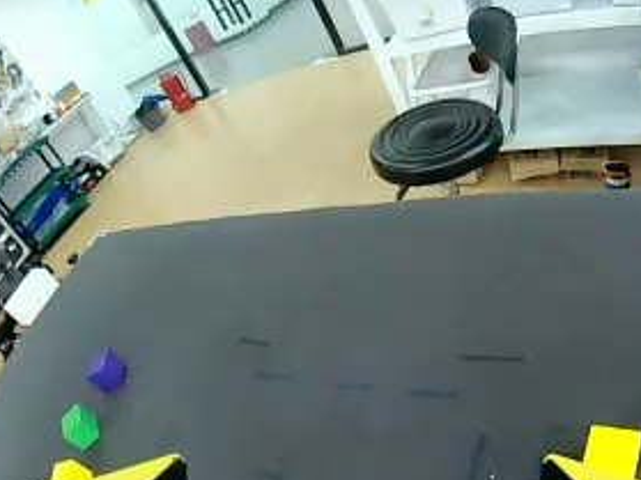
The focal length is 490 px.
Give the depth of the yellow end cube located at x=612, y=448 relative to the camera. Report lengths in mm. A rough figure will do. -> 196 millimeters
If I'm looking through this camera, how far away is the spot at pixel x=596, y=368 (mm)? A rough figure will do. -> 263 millimeters
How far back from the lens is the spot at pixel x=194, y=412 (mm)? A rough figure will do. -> 405 millimeters
